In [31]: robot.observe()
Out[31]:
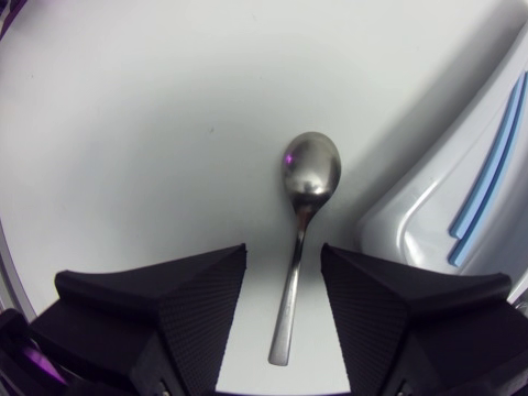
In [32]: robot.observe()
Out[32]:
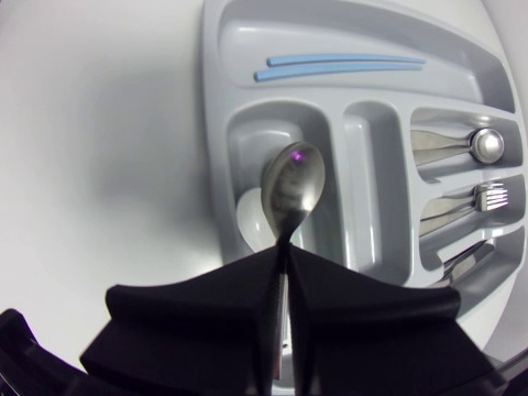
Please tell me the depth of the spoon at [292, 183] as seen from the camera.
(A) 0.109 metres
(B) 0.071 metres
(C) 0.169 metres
A
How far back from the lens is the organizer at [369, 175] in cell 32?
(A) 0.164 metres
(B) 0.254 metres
A
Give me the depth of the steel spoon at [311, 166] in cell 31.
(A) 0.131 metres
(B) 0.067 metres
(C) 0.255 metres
A
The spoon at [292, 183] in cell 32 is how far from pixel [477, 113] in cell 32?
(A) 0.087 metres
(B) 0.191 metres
B
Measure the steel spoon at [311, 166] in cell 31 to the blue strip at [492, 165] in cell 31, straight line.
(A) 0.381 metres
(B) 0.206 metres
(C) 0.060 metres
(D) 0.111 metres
D
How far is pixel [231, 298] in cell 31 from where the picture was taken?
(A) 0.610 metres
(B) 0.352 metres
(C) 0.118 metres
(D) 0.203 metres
C
